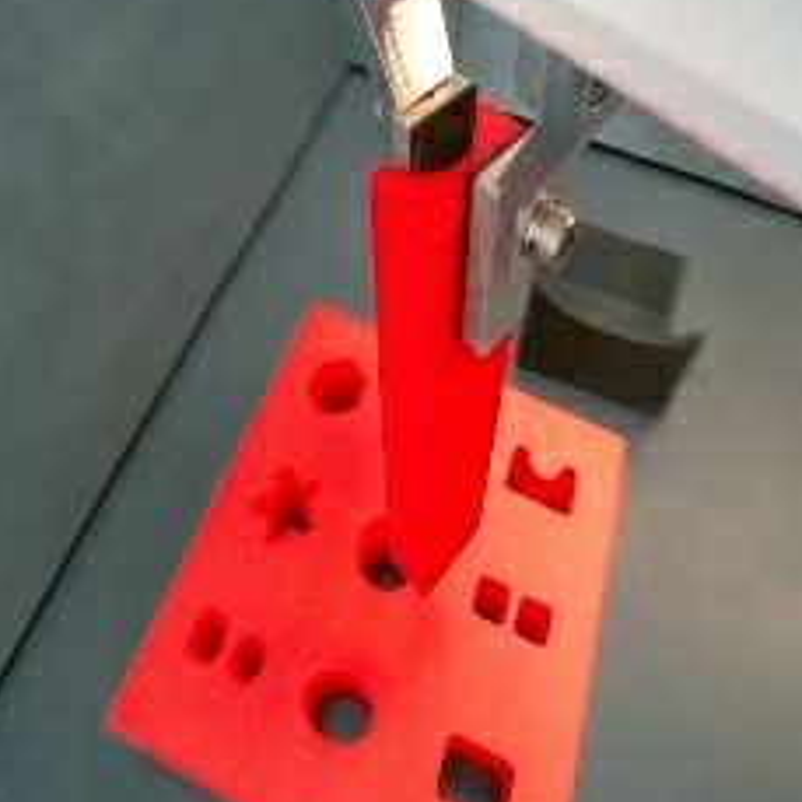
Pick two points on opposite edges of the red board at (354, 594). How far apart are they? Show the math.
Real span ≈ 22.6 cm
Edges: (203, 528), (585, 695)
Span in the image = √((585 − 203)² + (695 − 528)²) = 417 px
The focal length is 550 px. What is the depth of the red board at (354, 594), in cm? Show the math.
Distance from the camera = focal length × real span ÷ span in the image = 550 × 22.6 ÷ 417 = 29.8 cm
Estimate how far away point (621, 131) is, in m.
0.55
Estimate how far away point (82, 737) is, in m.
0.32
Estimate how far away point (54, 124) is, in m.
0.31
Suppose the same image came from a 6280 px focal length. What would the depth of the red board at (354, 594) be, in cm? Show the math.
Distance from the camera = focal length × real span ÷ span in the image = 6280 × 22.6 ÷ 417 = 340.4 cm
